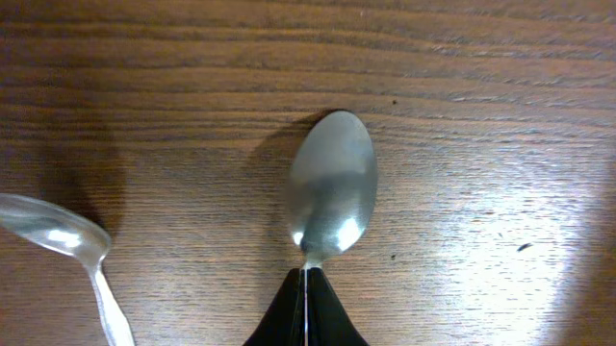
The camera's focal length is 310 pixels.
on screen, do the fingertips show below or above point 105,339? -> above
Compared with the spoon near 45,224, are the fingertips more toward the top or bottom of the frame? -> bottom
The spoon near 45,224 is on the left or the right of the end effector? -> left
